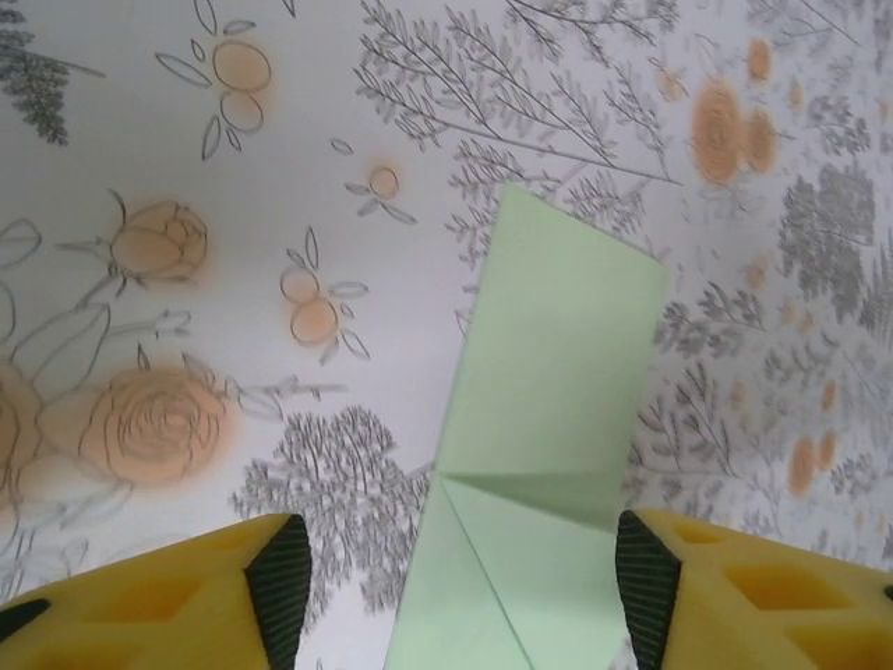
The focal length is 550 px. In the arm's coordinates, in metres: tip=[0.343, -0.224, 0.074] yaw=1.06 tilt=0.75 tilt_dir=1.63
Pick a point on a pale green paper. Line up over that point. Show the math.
Pale green paper: pixel (509, 589)
Spot straight below the gripper: (315, 456)
Gap right in the image ≈ 0.070 m
Gap up in the image ≈ -0.062 m
Image right, in the arm's axes = (cos(yaw), sin(yaw)) = (cos(1.06), sin(1.06)) = (0.489, 0.872)
Image up, in the arm's axes = (-sin(yaw), cos(yaw)) = (-0.872, 0.489)
Move = gap right × image right + gap up × image up = 0.070 × (0.489, 0.872) + (-0.062) × (-0.872, 0.489) = (0.088, 0.031) m
Target = tip + move = (0.343, -0.224) + (0.088, 0.031) = (0.431, -0.193) m
Distance to move = √(0.088² + 0.031²) = 0.093 m
Lined up to begin with (within 0.02 m)? 0.093 ≥ 0.02, so no
